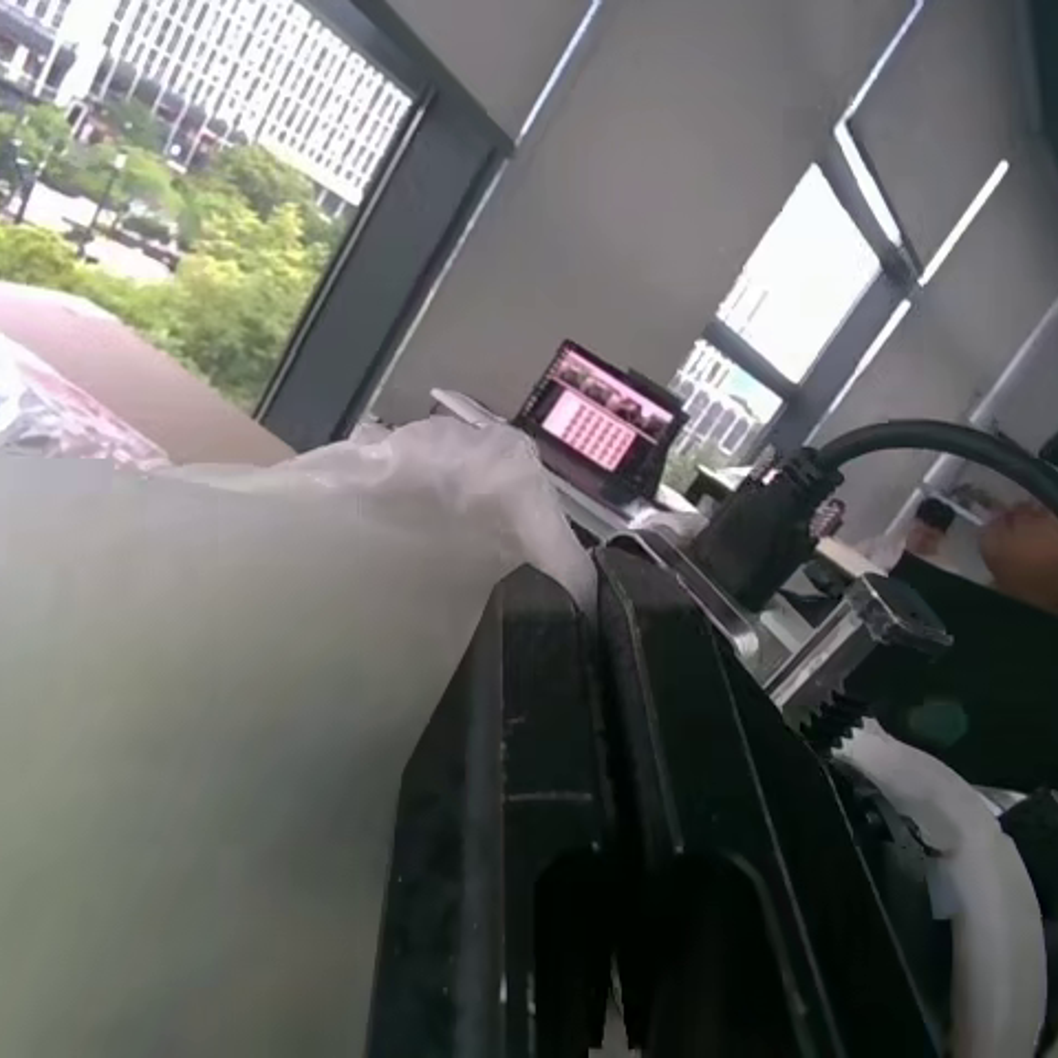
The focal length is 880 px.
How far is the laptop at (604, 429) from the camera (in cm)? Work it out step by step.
Physical size ≈ 21.1 cm
Edge pixels: (534, 389), (664, 463)
Apparent size = √((664 − 534)² + (463 − 389)²) = 150 px
Distance from the camera = focal length × physical size ÷ apparent size = 880 × 21.1 ÷ 150 = 123.8 cm
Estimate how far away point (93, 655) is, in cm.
8.0
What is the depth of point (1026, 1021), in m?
0.15
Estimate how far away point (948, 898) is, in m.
0.16
